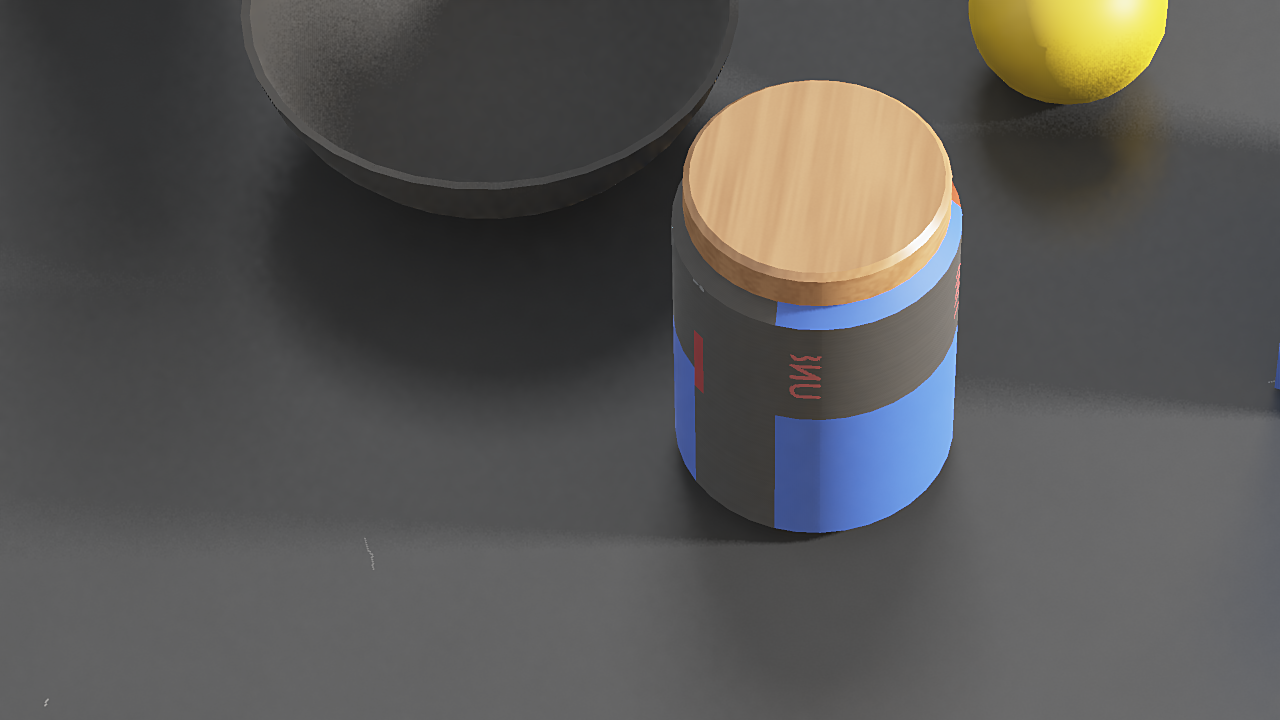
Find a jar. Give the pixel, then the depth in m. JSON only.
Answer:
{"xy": [815, 306], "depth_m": 1.615}

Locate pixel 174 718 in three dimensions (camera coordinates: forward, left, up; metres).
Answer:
(1.658, 0.144, -0.111)

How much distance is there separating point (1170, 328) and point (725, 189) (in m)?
0.20

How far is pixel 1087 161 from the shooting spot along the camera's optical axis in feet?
5.90

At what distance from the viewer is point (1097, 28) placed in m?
1.77

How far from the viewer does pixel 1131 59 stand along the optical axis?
178.2 centimetres

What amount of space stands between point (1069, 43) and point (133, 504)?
1.128 ft

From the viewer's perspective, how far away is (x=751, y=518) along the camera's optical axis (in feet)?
5.56

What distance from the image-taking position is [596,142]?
1800mm

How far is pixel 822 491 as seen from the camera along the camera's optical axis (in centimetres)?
167.6

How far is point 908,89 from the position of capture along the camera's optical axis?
1820mm

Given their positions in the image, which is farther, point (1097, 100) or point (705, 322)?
point (1097, 100)

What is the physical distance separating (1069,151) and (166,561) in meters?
0.34

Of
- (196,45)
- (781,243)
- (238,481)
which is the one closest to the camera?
(781,243)

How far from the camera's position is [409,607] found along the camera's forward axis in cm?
168.3

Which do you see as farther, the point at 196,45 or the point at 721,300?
the point at 196,45

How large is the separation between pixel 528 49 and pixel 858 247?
0.831 ft

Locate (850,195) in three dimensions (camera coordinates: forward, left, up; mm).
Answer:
(1623, -64, 50)
